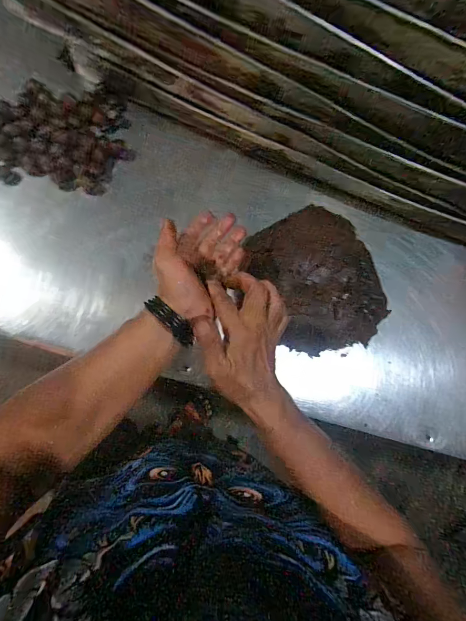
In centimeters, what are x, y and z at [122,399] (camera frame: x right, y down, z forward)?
(-10.4, 8.4, 32.4)

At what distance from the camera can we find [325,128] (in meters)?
0.590

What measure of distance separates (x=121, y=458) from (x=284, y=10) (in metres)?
0.634

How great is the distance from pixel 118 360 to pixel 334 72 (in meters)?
0.543

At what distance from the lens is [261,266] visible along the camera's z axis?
1.652 feet

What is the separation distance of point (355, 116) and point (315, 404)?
47.0cm

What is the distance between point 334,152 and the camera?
0.604m

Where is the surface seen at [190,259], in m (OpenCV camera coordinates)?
(-0.046, -0.055, 0.374)

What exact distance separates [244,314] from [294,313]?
0.621ft

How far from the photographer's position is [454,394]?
0.562 meters

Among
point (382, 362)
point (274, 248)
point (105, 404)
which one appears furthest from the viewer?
point (382, 362)

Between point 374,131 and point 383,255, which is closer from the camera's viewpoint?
point 374,131

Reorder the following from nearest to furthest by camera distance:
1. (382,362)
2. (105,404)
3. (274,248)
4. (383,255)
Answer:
(105,404)
(274,248)
(382,362)
(383,255)

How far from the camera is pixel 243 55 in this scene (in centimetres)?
54.5

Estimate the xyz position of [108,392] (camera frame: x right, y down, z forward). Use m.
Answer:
(-0.116, 0.076, 0.318)

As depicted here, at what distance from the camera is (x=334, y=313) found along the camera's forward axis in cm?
53.6

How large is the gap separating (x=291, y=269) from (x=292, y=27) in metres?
0.364

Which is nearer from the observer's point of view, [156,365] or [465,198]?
[156,365]

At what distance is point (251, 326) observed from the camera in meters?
0.349

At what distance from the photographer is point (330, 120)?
0.578 meters

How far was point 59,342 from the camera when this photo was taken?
0.483 meters

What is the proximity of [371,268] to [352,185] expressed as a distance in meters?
0.188

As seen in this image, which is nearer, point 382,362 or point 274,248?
point 274,248
